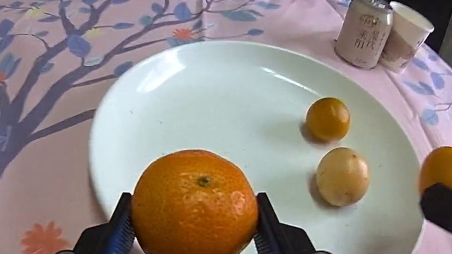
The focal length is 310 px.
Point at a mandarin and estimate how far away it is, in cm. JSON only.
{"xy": [194, 210], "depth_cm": 9.3}
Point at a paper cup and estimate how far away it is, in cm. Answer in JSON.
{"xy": [408, 41], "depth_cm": 32.9}
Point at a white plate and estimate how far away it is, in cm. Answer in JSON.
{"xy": [198, 76], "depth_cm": 28.2}
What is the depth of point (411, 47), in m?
0.333
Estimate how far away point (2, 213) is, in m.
0.179
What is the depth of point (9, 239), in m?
0.167
